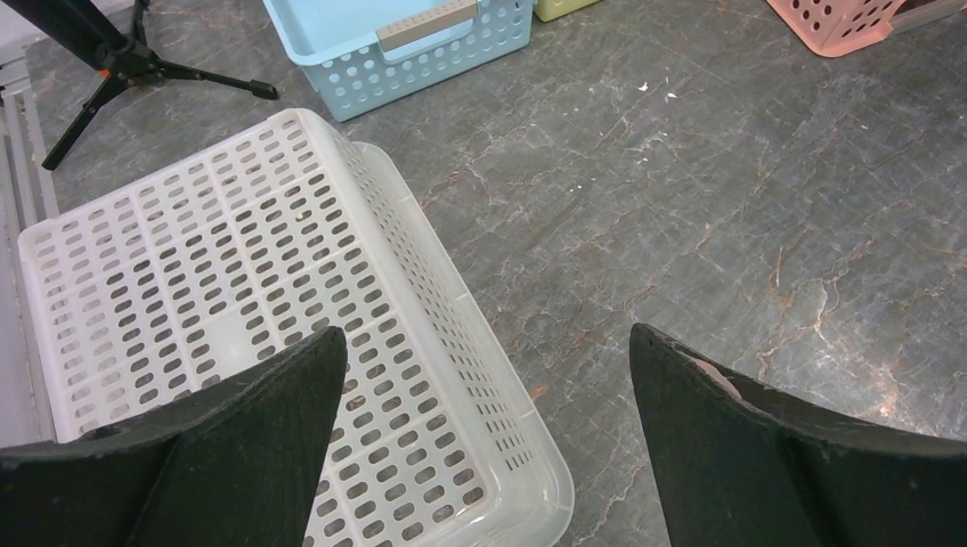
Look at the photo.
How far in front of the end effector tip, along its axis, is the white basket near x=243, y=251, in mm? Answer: ~108 mm
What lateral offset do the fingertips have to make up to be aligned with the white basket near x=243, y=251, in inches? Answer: 5.4 in left
